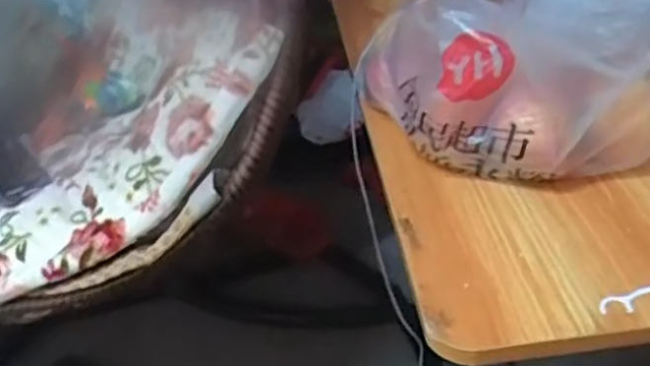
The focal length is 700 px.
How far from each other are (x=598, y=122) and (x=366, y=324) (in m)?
0.964

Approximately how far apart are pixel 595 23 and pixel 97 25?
1020 mm

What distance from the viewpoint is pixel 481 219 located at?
0.572 metres

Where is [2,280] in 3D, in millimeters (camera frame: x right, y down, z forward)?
(-329, 100, 735)

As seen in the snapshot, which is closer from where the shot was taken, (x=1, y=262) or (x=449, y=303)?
(x=449, y=303)

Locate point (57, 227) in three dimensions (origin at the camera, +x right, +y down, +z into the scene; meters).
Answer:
(-0.283, 0.047, 0.758)

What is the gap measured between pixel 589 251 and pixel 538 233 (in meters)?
0.041

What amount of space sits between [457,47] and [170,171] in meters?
0.328

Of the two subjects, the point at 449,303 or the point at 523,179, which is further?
the point at 523,179

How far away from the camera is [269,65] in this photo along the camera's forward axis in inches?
28.20

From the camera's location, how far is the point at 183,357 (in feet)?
4.864

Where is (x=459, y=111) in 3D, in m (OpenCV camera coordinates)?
(0.113, -0.060, 0.579)

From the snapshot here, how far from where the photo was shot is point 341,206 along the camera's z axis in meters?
1.693

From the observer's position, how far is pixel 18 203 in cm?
81.3

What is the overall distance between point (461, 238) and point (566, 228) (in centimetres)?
8.3

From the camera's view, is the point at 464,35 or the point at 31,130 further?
the point at 31,130

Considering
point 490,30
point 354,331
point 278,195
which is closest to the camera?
point 490,30

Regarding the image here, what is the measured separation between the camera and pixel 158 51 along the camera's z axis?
113.7cm

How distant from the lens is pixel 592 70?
56.7 cm

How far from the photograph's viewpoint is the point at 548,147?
56.9cm

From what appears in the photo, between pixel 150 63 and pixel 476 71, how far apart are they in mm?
720

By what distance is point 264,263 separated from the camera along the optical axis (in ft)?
5.563

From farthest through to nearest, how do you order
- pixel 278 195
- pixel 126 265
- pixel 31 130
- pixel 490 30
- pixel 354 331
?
pixel 278 195, pixel 354 331, pixel 31 130, pixel 126 265, pixel 490 30
